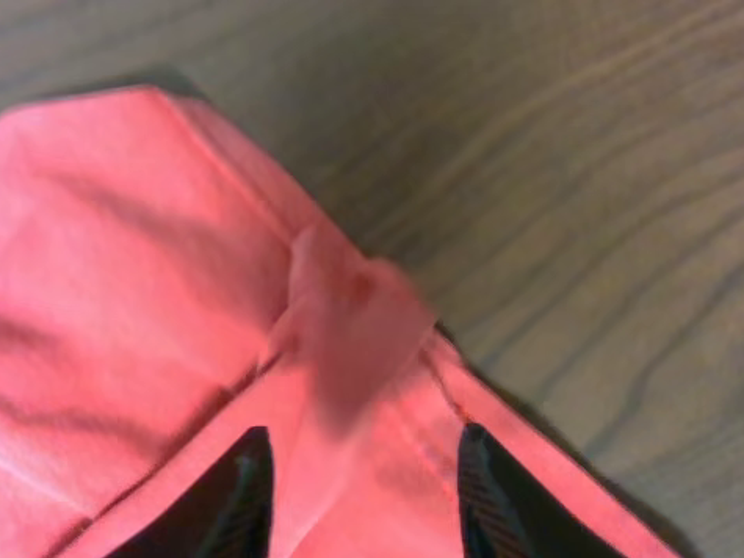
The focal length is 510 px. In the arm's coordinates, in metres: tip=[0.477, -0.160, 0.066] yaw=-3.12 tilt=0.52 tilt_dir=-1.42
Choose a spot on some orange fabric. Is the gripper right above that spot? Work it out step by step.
Orange fabric: at (129, 306)
Where the gripper would land: (378, 409)
Offset right in the image ~ -0.085 m
Offset up in the image ~ 0.032 m
Image right, in the arm's axes = (cos(yaw), sin(yaw)) = (cos(-3.12), sin(-3.12)) = (-1.000, -0.022)
Image up, in the arm's axes = (-sin(yaw), cos(yaw)) = (0.022, -1.000)
Move = offset right * image right + offset up * image up = -0.085 * (-1.000, -0.022) + 0.032 * (0.022, -1.000) = (0.086, -0.030) m
New position = tip + move = (0.477, -0.160) + (0.086, -0.030) = (0.563, -0.190) m
Length of the move = sqrt(0.086**2 + (-0.030)**2) = 0.091 m
Lined up (within 0.02 m)? 0.091 >= 0.02, so no
